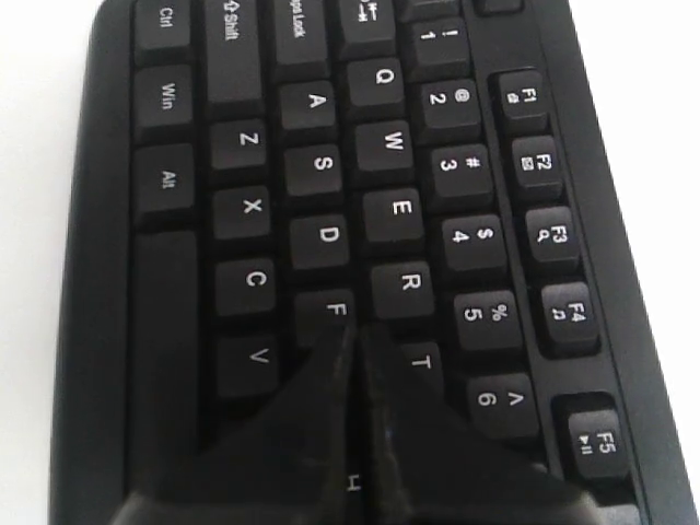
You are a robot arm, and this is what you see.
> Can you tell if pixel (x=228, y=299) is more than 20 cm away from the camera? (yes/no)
no
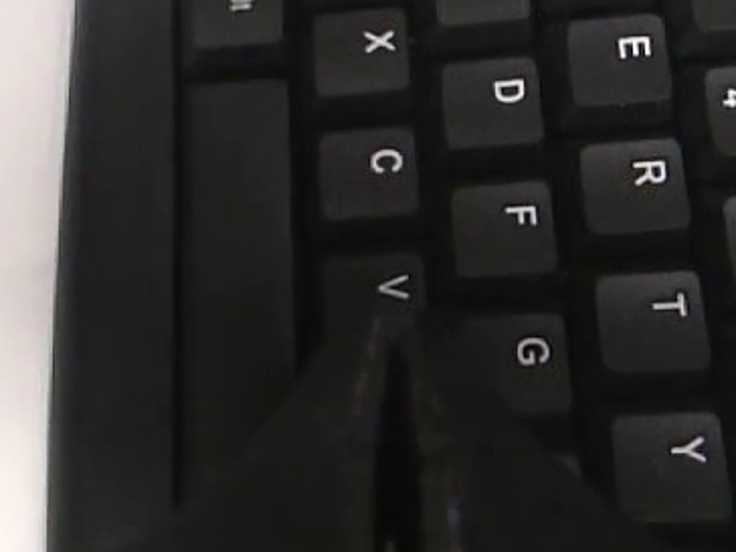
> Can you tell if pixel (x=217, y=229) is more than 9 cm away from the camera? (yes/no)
yes
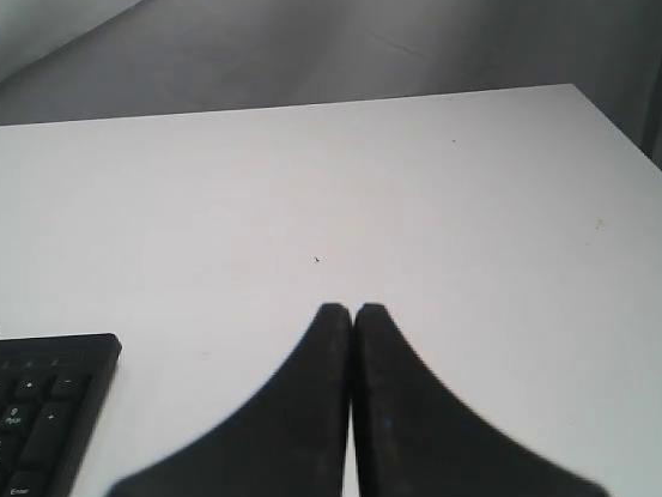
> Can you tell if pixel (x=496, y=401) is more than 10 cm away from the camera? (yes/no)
yes
